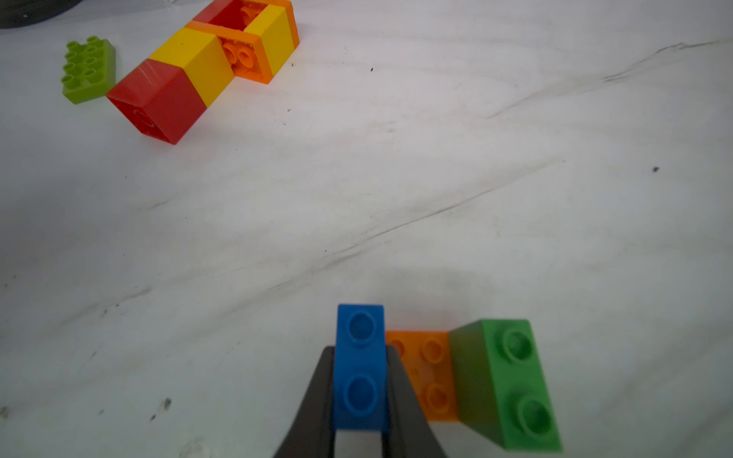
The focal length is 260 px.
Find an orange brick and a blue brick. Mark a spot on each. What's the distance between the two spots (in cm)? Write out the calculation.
Orange brick: at (423, 347), depth: about 10.2 cm
Blue brick: at (360, 358), depth: about 7.6 cm
Gap in the image plane: about 2.7 cm
Depth gap = 10.2 - 7.6 = 2.6 cm
Total distance = sqrt(gap in the image plane^2 + depth gap^2) = sqrt(2.7^2 + 2.6^2) = 3.7 cm
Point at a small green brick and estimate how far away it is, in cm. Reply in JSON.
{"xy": [87, 80], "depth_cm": 20.4}
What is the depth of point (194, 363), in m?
0.122
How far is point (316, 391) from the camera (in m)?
0.075
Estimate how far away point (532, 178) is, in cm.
16.3
